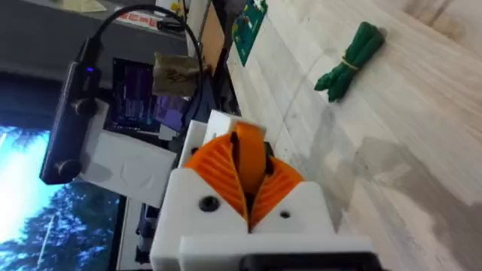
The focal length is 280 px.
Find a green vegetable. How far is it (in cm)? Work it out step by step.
Pixel: (350, 54)
Edge pixels: (327, 92), (376, 27)
Size in pixels = √((376 - 327)² + (92 - 27)²) = 81 px
Physical size ≈ 8.9 cm
Distance from the camera = focal length · physical size / size in pixels = 280 · 8.9 / 81 = 30.8 cm
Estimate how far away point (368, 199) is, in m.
0.289
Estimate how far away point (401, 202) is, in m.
0.253
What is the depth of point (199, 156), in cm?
17.3
